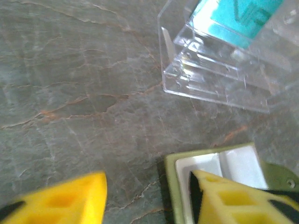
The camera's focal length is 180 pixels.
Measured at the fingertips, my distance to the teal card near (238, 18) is 18.2 cm.
